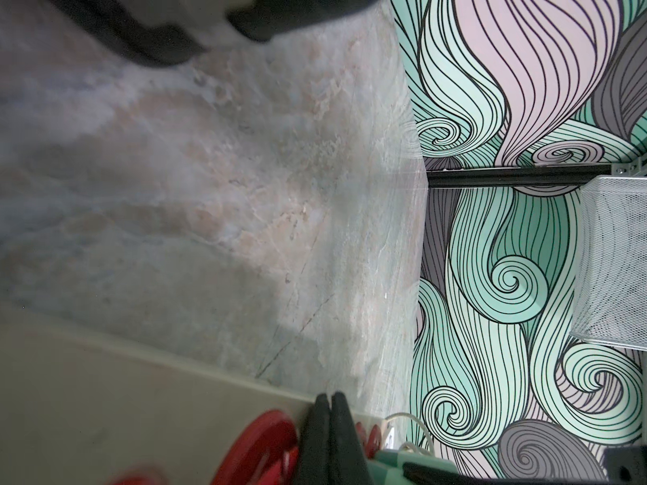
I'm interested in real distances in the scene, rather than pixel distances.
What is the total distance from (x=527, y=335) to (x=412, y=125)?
1.553ft

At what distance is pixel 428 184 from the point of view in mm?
665

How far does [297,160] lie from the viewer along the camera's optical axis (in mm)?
133

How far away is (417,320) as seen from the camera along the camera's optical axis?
2.085 ft

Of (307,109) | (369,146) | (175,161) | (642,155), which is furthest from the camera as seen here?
(642,155)

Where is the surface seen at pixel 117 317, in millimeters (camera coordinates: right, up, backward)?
(-49, -17, -66)

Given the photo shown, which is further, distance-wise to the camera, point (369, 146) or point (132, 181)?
point (369, 146)

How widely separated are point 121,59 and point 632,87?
23.29 inches

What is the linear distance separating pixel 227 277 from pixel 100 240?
4.0 centimetres

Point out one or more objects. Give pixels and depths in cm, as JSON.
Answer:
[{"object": "red socket", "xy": [257, 444], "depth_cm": 6.8}]

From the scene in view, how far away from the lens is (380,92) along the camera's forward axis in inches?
9.78

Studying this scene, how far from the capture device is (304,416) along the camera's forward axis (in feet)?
0.273

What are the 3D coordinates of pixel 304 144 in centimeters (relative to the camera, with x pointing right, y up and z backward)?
(-0.9, 4.7, -13.9)

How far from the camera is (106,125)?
0.063m

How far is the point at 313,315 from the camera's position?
159mm

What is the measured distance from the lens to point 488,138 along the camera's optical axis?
1.702ft

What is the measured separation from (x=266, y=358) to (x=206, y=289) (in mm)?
47

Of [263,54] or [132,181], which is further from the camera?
[263,54]
